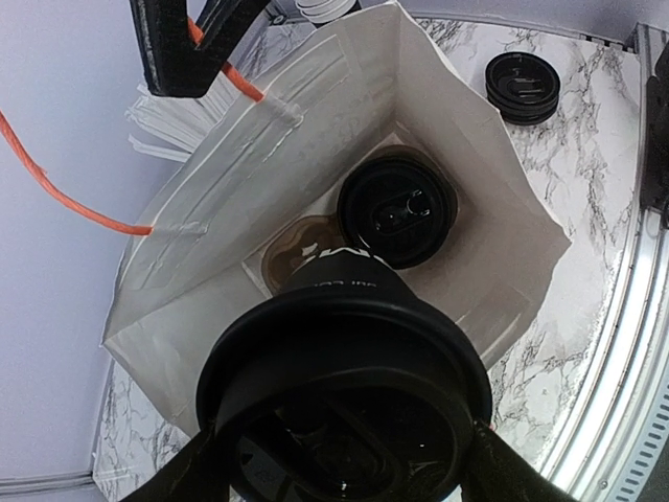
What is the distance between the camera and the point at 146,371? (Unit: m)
About 0.16 metres.
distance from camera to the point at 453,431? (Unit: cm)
It's 7 centimetres away.
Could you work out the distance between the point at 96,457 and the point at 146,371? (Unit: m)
Just about 0.73 metres.
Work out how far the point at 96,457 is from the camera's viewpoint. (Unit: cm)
58 centimetres from the camera.
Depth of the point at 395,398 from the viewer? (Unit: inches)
I'd estimate 3 inches.
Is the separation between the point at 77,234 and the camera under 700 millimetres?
Yes
